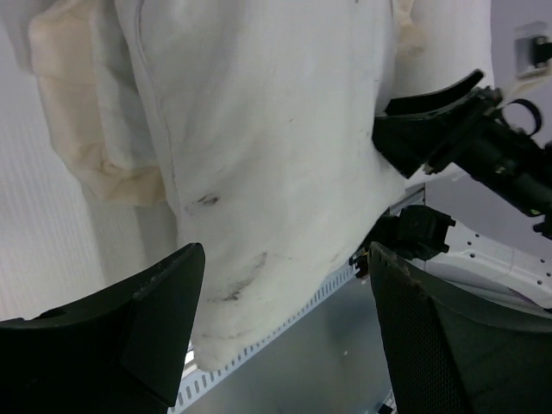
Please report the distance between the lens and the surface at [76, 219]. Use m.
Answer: 0.287
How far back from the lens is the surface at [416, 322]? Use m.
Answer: 0.092
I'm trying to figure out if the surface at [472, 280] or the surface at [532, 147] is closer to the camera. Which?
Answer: surface at [532, 147]
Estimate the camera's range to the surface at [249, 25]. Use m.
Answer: 0.204
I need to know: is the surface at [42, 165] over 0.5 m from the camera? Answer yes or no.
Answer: no
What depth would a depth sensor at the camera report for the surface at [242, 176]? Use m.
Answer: 0.239
